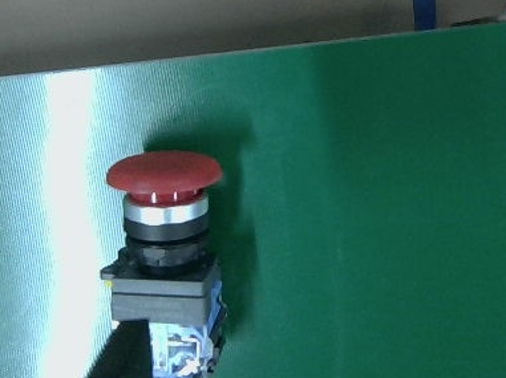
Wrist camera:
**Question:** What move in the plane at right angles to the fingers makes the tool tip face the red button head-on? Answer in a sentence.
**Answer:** In the wrist camera view, aligning the jaws with the red button takes a move of 5.5 centimeters to the left and 2.8 centimeters up.

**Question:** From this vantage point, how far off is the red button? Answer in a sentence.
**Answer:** Along the camera's viewing axis, the red button is 21.2 centimeters out.

